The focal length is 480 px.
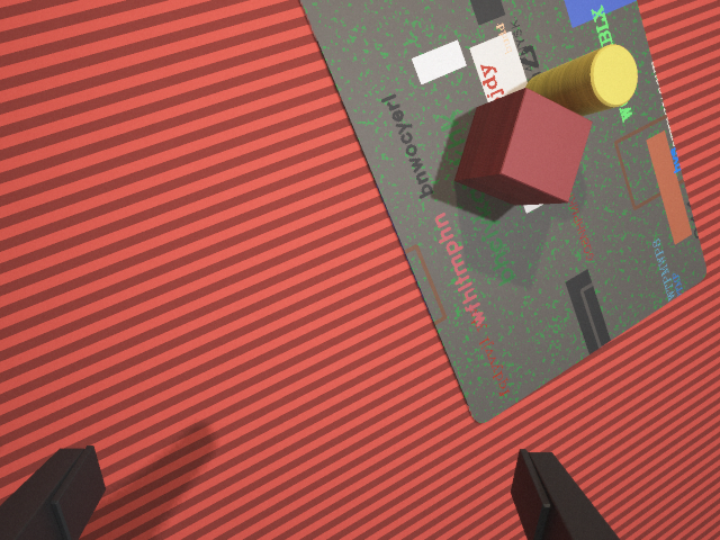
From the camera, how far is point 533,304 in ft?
1.115

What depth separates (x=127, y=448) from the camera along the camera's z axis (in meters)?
0.262

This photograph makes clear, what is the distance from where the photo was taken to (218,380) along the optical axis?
0.275 m

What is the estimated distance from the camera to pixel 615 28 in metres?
0.341

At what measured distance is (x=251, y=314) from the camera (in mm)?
277

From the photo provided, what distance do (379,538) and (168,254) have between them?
0.743ft

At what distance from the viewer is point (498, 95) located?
0.315 meters

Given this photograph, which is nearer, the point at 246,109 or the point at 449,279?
the point at 246,109

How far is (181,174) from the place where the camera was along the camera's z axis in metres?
0.258

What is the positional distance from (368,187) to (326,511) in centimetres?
20.4

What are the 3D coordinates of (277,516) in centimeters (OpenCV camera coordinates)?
(-5.1, 15.0, 29.4)

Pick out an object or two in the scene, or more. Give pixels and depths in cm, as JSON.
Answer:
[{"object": "cube", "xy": [523, 150], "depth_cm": 26.7}, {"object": "cylinder", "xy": [590, 81], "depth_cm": 26.8}]

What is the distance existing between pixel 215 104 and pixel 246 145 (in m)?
0.027

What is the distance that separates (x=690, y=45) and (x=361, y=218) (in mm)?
292

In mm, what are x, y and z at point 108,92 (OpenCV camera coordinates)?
(-127, -90, 243)

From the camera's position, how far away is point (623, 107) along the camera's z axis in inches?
13.76
